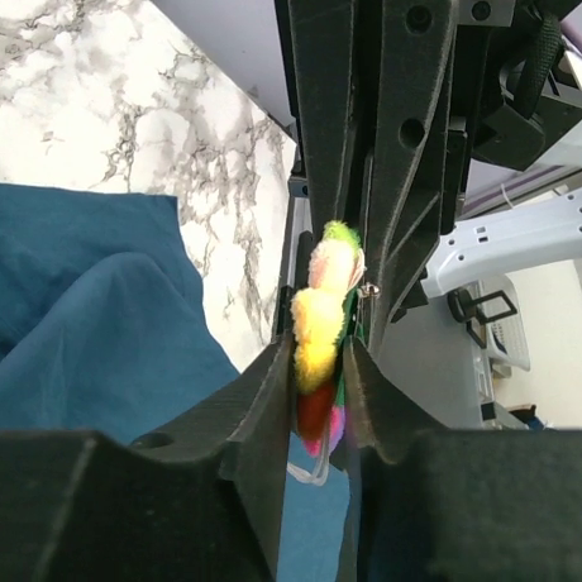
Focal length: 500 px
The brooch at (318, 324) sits 2.3 centimetres from the gripper's fingertips.
